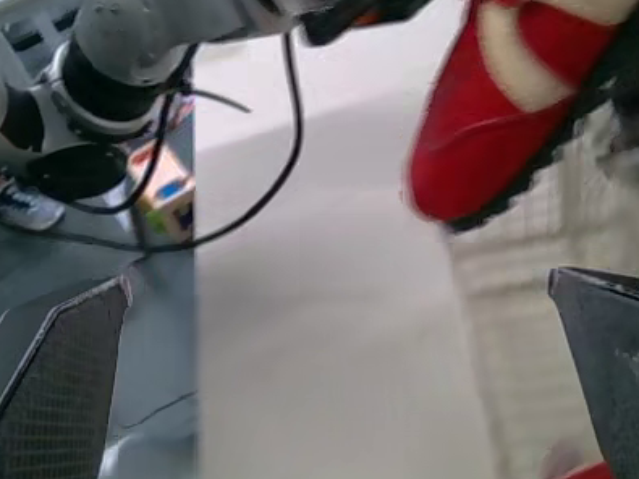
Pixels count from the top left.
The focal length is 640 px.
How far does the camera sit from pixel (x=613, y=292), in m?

Depth: 0.086 metres.

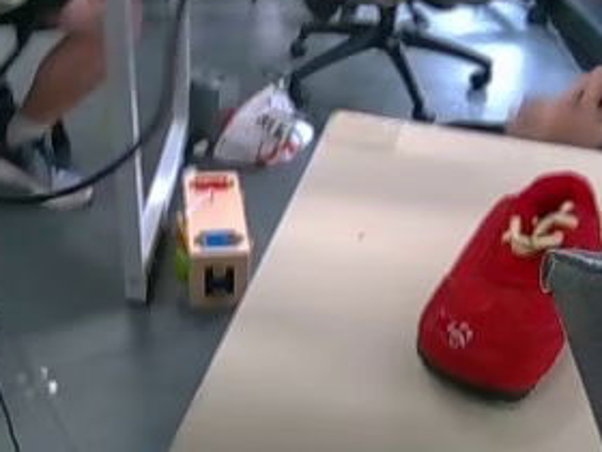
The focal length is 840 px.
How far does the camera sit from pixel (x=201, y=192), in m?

Depth: 1.693 metres.

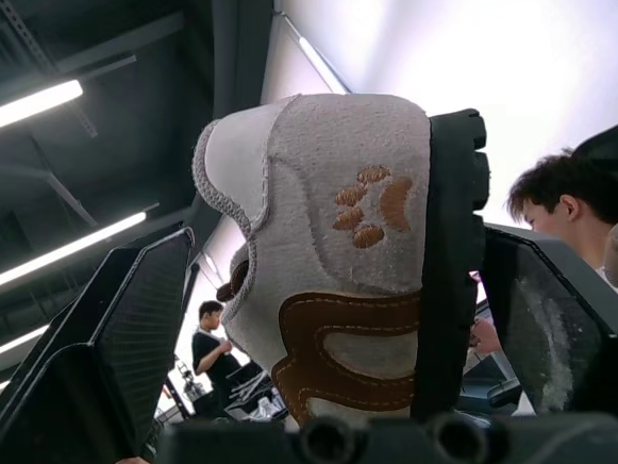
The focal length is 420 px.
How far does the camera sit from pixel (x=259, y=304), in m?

Depth: 0.098 metres.

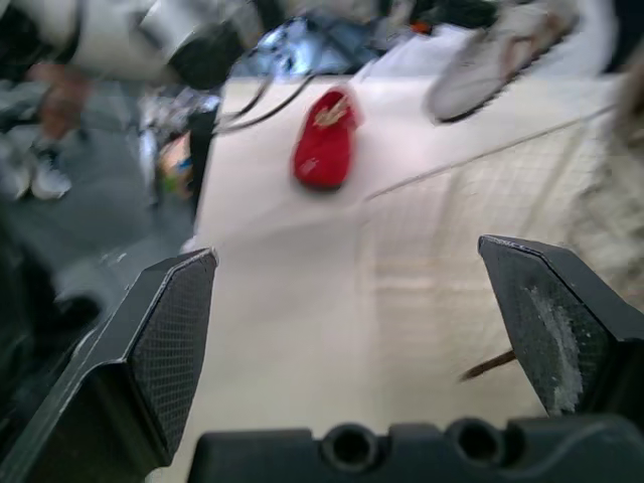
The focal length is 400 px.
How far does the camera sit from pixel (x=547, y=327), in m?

Depth: 0.073 metres.

